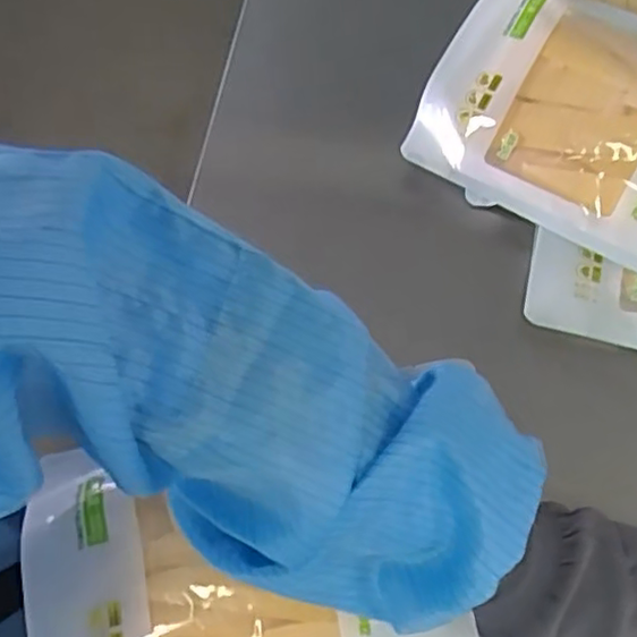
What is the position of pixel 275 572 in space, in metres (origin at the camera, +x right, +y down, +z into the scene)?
(-0.019, 0.117, 0.329)

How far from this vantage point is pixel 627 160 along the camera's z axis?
42.1cm

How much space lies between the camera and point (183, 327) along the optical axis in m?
0.266

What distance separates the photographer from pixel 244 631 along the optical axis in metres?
0.364

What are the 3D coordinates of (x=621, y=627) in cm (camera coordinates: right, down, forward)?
(15.0, 15.3, 33.7)

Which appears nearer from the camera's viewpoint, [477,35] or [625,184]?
[625,184]

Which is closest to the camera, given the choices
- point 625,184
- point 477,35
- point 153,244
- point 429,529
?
point 153,244

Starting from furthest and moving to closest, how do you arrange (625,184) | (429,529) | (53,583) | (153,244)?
(625,184) → (53,583) → (429,529) → (153,244)

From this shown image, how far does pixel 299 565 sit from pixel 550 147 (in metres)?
0.297

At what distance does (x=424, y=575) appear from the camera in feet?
1.065

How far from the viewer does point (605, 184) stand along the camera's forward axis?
42.8 cm

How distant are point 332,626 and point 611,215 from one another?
290mm

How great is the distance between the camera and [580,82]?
0.440 m

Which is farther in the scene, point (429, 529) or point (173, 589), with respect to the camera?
point (173, 589)

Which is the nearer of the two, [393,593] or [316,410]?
[316,410]

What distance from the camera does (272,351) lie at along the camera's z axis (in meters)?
0.281

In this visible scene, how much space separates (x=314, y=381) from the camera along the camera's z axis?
285mm

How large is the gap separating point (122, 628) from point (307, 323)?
0.626 ft

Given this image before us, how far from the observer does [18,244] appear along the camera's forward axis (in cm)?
20.1

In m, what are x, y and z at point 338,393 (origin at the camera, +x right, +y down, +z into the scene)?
(0.009, 0.031, 0.287)

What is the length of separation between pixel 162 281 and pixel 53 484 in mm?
179

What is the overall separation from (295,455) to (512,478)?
0.340 ft

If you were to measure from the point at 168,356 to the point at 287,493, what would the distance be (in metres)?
0.073
